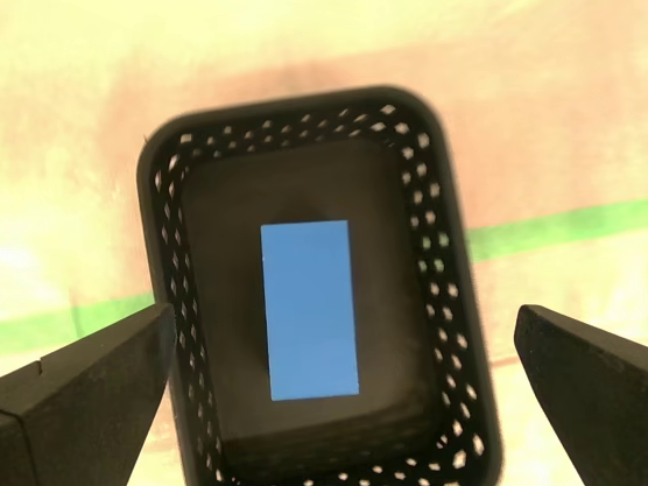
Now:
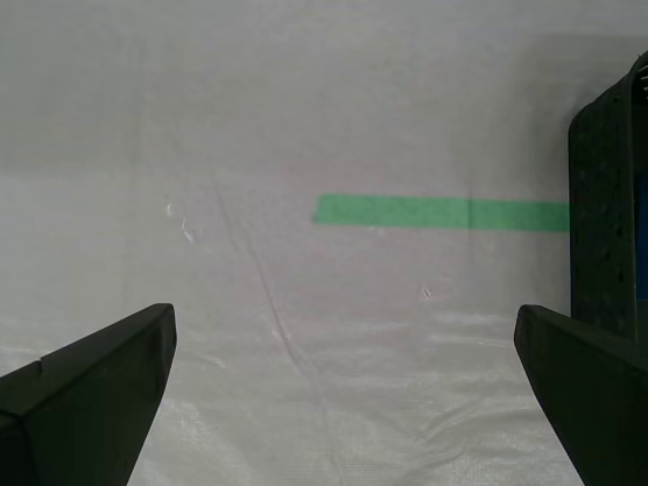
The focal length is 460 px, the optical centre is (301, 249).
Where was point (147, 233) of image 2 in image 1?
out of view
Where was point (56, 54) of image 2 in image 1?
out of view
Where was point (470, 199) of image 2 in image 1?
[75, 308]
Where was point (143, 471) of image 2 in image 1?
out of view
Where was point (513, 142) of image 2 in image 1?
[115, 232]
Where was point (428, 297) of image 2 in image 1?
hidden
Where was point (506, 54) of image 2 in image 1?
[94, 130]
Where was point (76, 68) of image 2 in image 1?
out of view
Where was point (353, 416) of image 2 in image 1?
out of view
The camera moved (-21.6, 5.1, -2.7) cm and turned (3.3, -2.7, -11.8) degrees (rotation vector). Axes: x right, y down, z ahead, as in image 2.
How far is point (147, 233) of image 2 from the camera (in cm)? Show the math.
Match in image 1: out of view, so can't triangulate
Depth ≈ 27.1 cm
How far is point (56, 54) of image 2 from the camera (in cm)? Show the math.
Match in image 1: out of view, so can't triangulate
Depth ≈ 28.2 cm
